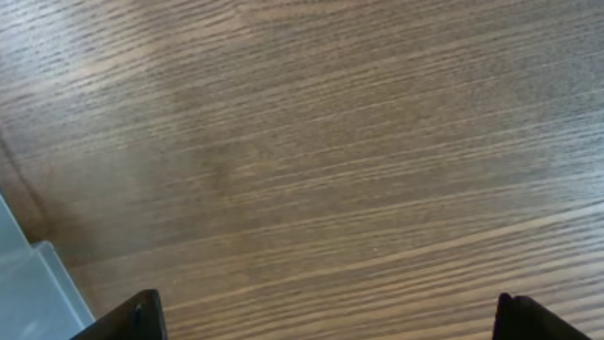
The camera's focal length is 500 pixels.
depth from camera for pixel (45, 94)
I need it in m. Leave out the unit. 0.229
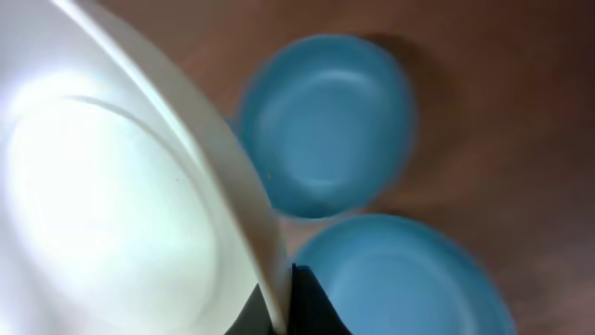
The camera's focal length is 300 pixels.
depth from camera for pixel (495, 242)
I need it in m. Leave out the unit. 0.274
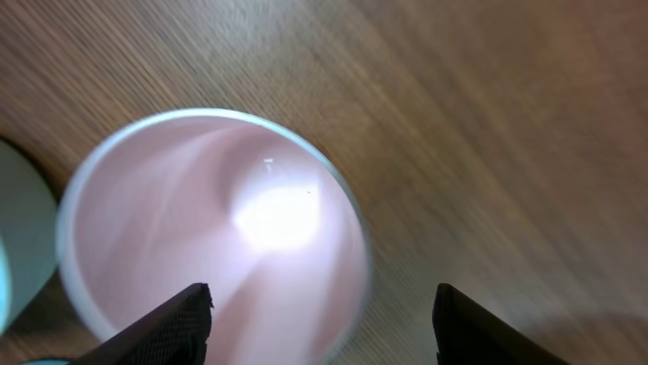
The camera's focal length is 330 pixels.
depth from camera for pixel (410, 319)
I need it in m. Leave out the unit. 0.185
